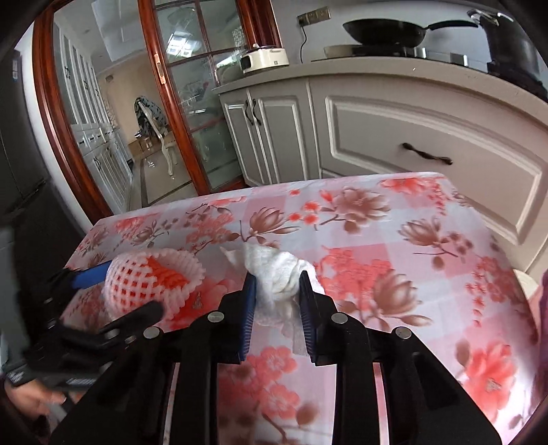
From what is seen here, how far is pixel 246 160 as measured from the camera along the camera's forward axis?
1.246 m

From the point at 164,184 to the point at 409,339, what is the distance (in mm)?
2629

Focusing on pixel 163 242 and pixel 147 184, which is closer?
pixel 163 242

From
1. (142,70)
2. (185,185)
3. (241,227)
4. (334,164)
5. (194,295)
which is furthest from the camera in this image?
(142,70)

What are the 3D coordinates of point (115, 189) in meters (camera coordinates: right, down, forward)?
(-1.583, -0.366, 1.625)

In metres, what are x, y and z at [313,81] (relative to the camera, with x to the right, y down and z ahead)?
(0.113, -0.426, 0.510)

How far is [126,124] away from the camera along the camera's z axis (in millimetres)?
3782

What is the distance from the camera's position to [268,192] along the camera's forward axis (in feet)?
1.081

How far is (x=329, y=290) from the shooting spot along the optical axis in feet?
0.591

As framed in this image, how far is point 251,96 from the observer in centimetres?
80.4

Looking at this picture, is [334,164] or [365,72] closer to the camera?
[365,72]

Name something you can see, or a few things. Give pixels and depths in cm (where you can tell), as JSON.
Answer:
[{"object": "net", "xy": [143, 277]}, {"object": "wok", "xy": [383, 30]}, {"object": "crumpled white tissue", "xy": [274, 273], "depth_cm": 11.2}, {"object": "glass door", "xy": [191, 113]}]

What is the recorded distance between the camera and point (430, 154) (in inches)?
13.80

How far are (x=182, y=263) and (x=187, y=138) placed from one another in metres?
1.276

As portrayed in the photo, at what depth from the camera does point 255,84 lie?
0.720 metres

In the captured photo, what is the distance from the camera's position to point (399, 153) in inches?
17.03

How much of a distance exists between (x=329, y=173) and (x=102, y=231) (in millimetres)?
710

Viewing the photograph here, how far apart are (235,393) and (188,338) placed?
0.342 ft
